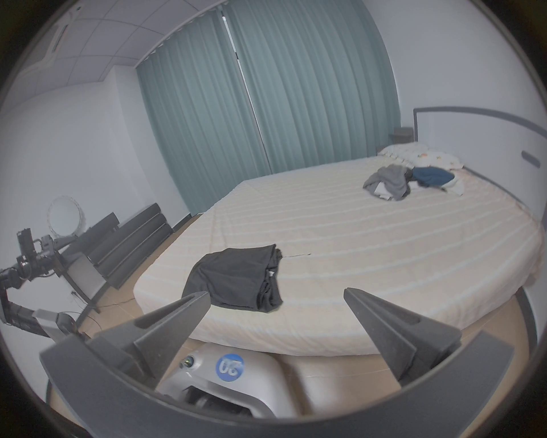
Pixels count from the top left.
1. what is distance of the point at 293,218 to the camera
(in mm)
651 millimetres
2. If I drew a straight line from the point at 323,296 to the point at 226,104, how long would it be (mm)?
2037 millimetres
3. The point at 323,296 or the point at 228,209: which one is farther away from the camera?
the point at 228,209
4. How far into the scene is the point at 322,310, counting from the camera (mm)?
284 millimetres
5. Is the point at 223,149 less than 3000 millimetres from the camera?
yep
